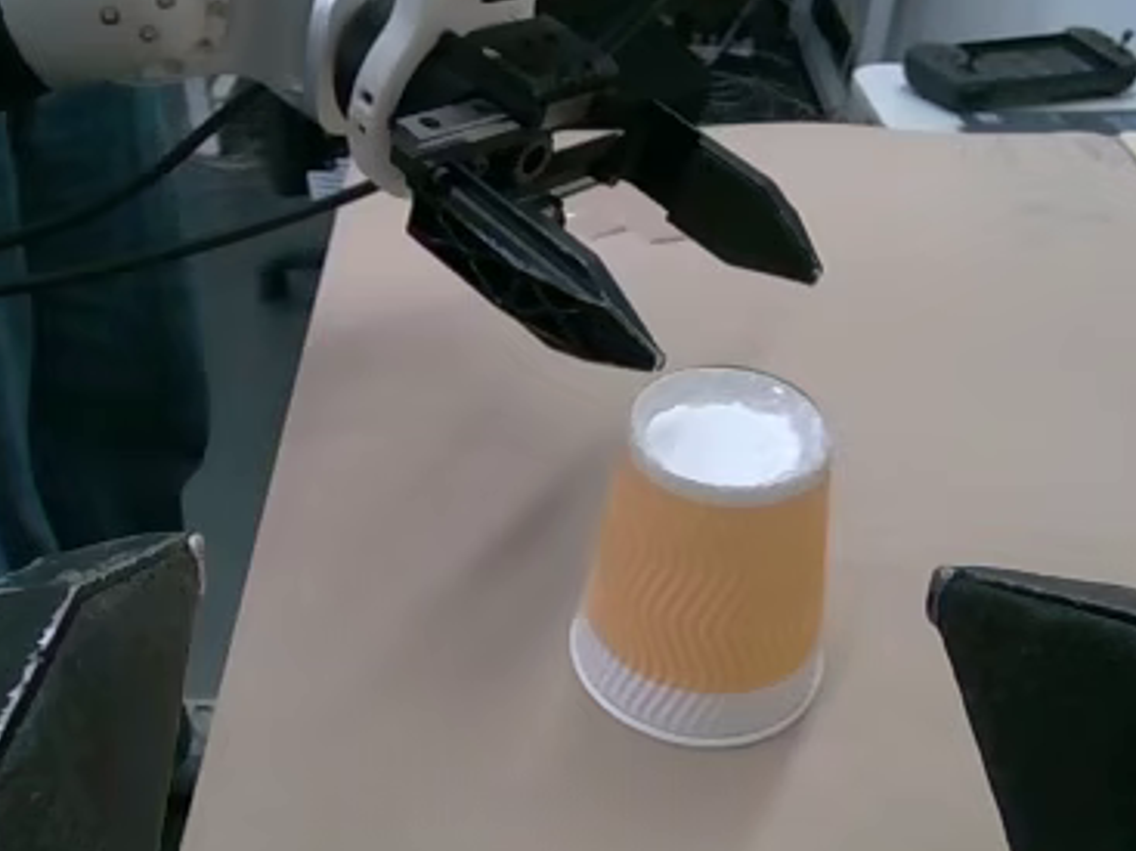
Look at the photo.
Operator: Actual length of the cup at pixel <698, 635>, please.
Robot: about 101 mm
Operator: how far away is the cup at pixel <698, 635> from the camera in this shot
Robot: about 316 mm
Operator: Ignore everything else; how wide is the cup at pixel <698, 635>?
Robot: about 58 mm
